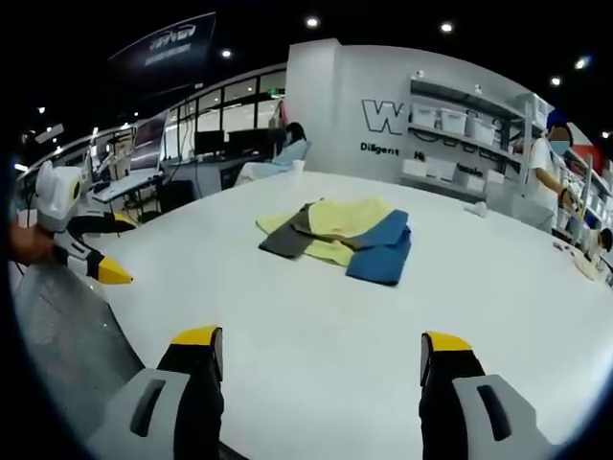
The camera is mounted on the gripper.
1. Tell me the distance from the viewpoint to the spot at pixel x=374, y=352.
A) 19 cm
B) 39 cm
A
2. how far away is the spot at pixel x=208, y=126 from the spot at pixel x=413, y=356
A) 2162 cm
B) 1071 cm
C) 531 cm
C
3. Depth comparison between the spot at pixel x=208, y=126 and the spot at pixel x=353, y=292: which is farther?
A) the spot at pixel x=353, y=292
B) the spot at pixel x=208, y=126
B
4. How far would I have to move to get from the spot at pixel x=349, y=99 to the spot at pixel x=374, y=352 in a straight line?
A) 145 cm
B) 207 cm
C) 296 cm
C
